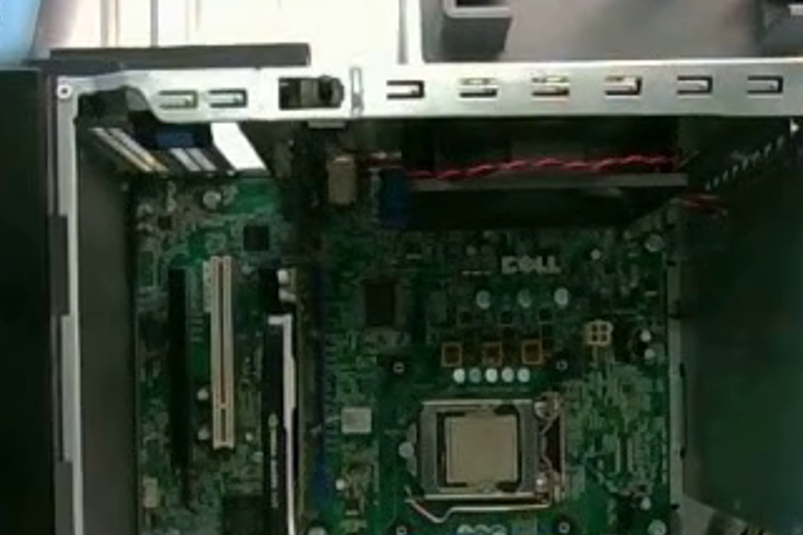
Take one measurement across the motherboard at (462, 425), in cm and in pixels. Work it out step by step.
True size ~ 24.3 cm
Edge pixels: (138, 432), (668, 422)
Size in the image = sqrt((668 - 138)**2 + (432 - 422)**2) = 530 px
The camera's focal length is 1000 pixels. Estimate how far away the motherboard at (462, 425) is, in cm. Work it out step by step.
Depth = focal length * true size / size in the image = 1000 * 24.3 / 530 = 45.8 cm
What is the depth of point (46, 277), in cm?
30.1
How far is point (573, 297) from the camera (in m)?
0.456
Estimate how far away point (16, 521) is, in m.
0.299
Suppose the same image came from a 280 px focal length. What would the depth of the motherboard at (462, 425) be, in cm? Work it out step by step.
Depth = focal length * true size / size in the image = 280 * 24.3 / 530 = 12.8 cm
